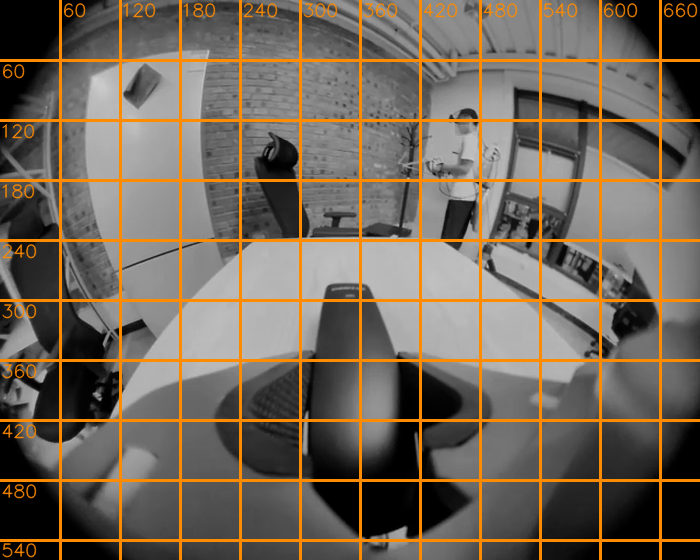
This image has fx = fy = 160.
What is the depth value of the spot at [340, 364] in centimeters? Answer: About 8.5 cm.
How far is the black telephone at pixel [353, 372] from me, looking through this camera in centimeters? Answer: About 8.1 cm.
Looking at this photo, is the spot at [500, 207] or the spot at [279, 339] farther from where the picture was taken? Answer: The spot at [500, 207].
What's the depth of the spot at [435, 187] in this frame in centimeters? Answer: About 205.8 cm.
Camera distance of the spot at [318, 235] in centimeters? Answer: About 66.6 cm.
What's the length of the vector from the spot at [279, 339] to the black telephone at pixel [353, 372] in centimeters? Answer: About 11.6 cm.
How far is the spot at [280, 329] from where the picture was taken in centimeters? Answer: About 17.6 cm.
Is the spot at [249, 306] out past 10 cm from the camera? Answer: Yep.
